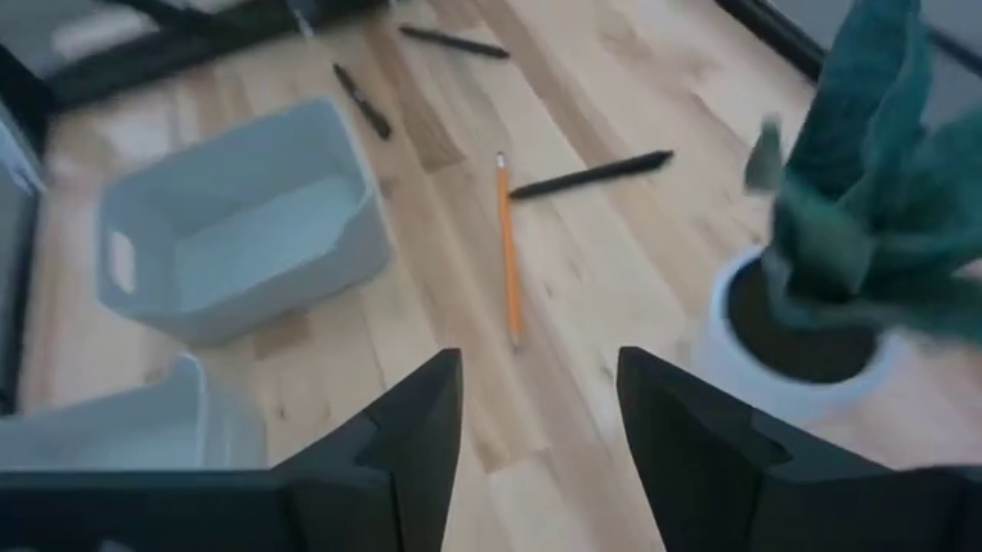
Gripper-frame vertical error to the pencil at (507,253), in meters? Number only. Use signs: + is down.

0.067

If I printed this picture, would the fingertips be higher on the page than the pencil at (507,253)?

no

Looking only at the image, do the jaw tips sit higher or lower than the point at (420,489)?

higher

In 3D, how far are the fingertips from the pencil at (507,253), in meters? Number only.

0.294

